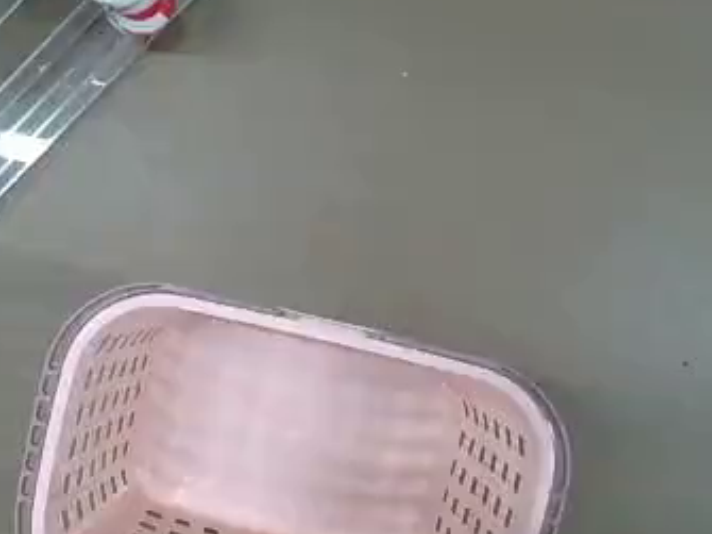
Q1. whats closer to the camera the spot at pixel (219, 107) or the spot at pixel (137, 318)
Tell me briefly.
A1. The closer one is the spot at pixel (137, 318).

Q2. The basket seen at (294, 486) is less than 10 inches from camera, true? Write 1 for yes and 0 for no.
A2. 0

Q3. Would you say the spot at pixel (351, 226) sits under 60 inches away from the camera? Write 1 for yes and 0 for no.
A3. 1

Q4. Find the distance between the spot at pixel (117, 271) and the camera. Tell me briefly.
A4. It's roughly 24.3 inches from the lens.

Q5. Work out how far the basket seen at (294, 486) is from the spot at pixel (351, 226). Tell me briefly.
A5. They're about 8.0 inches apart.

